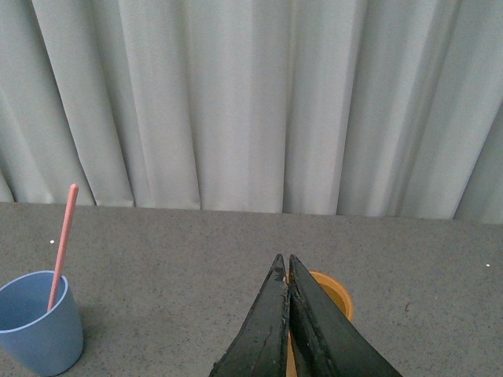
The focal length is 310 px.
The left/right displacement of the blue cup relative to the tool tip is 0.219 meters left.
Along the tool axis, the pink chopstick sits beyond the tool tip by 0.206 meters.
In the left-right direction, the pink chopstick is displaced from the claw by 0.194 meters left.
